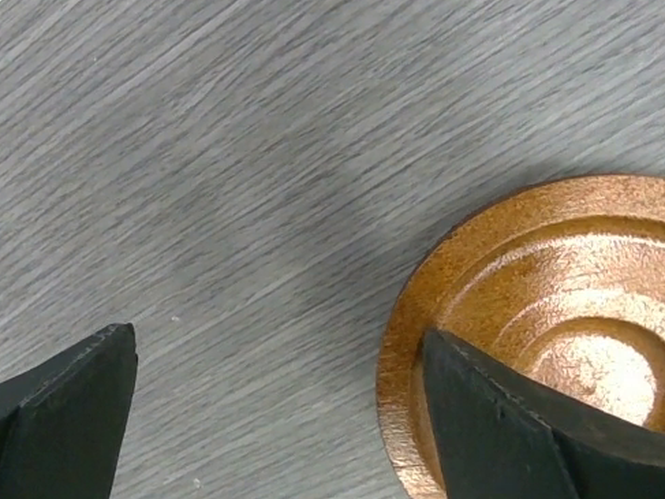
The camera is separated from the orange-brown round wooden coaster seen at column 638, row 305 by 0.146 meters.
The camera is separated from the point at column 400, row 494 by 0.171 meters.
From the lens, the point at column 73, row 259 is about 0.176 meters away.
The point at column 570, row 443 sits 0.076 meters from the camera.
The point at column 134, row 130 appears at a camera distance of 0.167 meters.
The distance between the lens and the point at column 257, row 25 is 0.157 meters.
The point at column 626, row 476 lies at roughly 0.062 meters from the camera.
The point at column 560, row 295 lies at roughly 0.149 meters from the camera.
